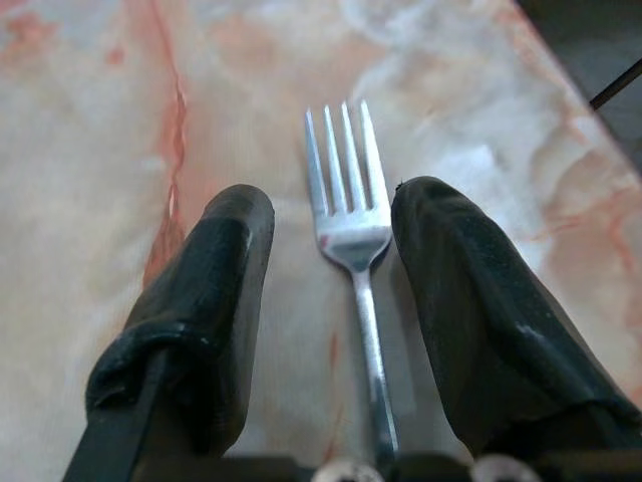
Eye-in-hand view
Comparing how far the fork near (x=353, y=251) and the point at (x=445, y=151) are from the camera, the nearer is the fork near (x=353, y=251).
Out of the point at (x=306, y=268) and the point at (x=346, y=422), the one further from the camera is the point at (x=306, y=268).
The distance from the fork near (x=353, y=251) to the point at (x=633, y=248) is 7.5 centimeters.
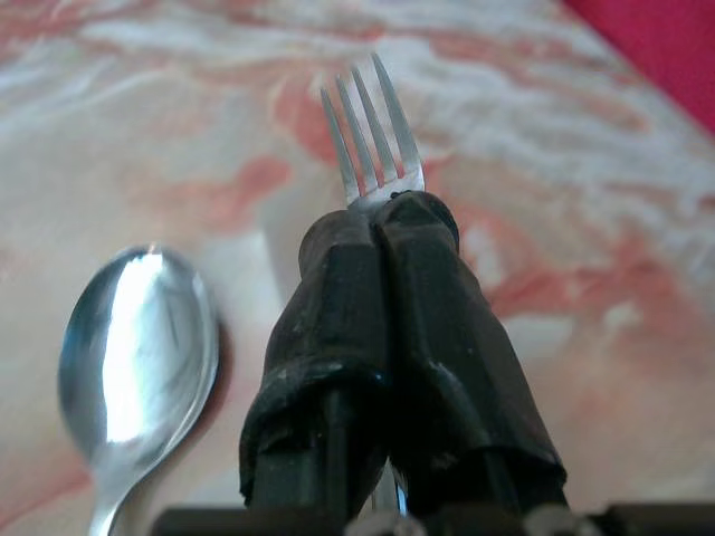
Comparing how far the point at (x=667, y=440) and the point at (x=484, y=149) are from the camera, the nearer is the point at (x=667, y=440).
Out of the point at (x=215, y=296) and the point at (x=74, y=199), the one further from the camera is the point at (x=74, y=199).
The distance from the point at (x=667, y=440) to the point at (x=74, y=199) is 21.7 centimeters.
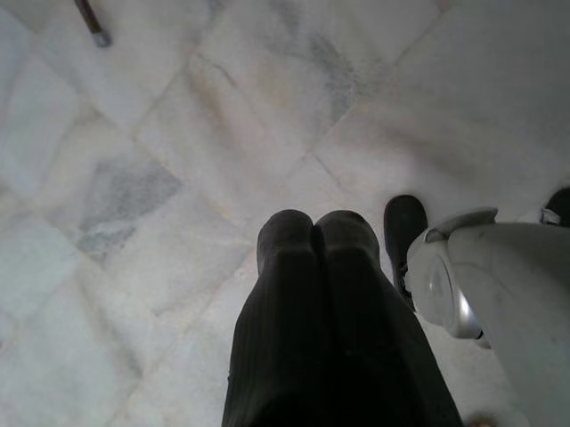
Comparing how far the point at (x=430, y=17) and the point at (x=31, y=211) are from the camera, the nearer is the point at (x=430, y=17).
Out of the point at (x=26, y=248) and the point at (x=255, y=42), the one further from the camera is the point at (x=26, y=248).
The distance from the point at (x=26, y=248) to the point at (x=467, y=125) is 86.0 centimeters.
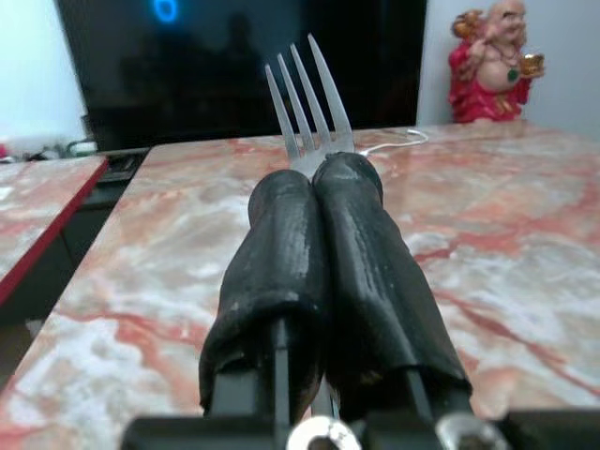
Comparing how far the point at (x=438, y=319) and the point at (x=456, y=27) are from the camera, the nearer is the point at (x=438, y=319).
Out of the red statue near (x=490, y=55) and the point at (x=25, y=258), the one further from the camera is the red statue near (x=490, y=55).
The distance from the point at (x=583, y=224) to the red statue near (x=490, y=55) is 111.6 centimeters.
